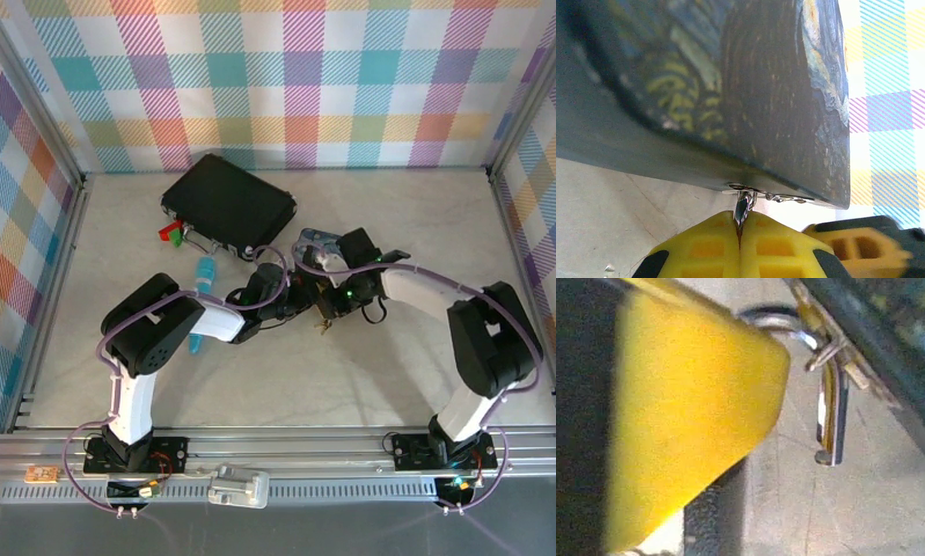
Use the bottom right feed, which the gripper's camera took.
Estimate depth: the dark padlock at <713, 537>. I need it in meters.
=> 0.09 meters.
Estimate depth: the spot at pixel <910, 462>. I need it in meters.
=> 0.13 meters.
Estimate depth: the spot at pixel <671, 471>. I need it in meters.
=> 0.06 meters.
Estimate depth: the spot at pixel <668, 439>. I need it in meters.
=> 0.06 meters.
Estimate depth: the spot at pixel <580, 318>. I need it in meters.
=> 0.05 meters.
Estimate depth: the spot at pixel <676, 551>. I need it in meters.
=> 0.14 meters.
